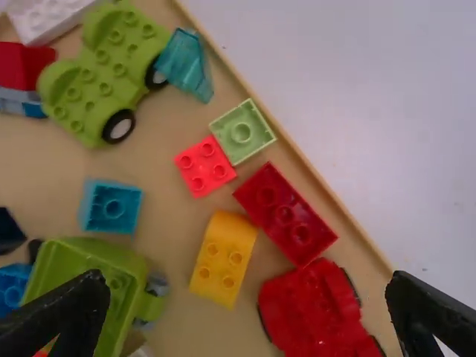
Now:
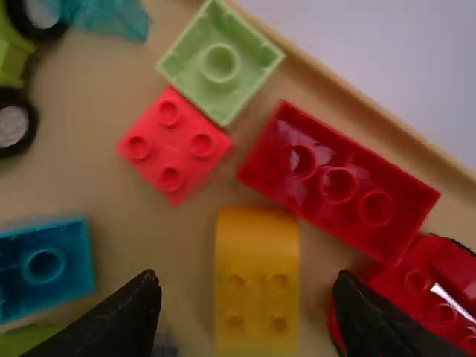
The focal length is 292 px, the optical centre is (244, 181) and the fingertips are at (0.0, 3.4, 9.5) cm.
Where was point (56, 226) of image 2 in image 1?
[128, 189]
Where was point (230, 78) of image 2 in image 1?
[244, 142]
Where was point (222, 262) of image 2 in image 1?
[209, 236]
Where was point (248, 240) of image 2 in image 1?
[227, 229]
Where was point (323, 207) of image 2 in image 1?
[274, 225]
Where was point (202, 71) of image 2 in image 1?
[232, 133]
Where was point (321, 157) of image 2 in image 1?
[280, 197]
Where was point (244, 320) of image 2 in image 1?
[210, 274]
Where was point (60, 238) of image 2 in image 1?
[126, 197]
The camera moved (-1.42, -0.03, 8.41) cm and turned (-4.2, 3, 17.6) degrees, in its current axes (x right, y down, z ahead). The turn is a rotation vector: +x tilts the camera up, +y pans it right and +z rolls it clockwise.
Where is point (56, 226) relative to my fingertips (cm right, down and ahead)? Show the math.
In image 1: (128, 189)
Lens distortion: small
With the camera's turn undone = (128, 189) rotated by (4.2, -3, -17.6) degrees = (115, 206)
Parallax in x = 115 - 56 = 59 px
Pixels from centre = 115 - 244 = -129 px
Depth = (focal length * move right - pixels from centre * move ahead) / parallax = (292 * (-1.42) - (-129) * 8.41) / 59 = (-414.64 - (-1084.89)) / 59 = 670.25 / 59 = 11.4 cm
Right of the camera = (x - centre x) * depth / focal length = (56 - 244) * 11.4 / 292 = -7.3 cm
Down from the camera = (y - centre y) * depth / focal length = (226 - 181) * 11.4 / 292 = 1.8 cm
From the fingertips = (right, down, depth) - fingertips = (-7.3, 1.8, 11.4) - (0.0, 3.4, 9.5) = (-7.3, -1.6, 1.9) cm
Between the fingers? no
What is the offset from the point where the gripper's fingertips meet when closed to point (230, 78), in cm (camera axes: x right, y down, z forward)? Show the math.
In image 1: (244, 142)
Lens distortion: small
With the camera's turn undone = (244, 142) rotated by (4.2, -3, -17.6) degrees = (214, 124)
Parallax in y = 124 - 78 = 46 px
Pixels from centre = 124 - 181 = -57 px
Depth = (focal length * move down - pixels from centre * move ahead) / parallax = (292 * (-0.03) - (-57) * 8.41) / 46 = (-8.76 - (-479.37)) / 46 = 470.61 / 46 = 10.2 cm
Right of the camera = (x - centre x) * depth / focal length = (230 - 244) * 10.2 / 292 = -0.5 cm
Down from the camera = (y - centre y) * depth / focal length = (78 - 181) * 10.2 / 292 = -3.6 cm
From the fingertips = (right, down, depth) - fingertips = (-0.5, -3.6, 10.2) - (0.0, 3.4, 9.5) = (-0.5, -7.0, 0.7) cm
Between the fingers? no
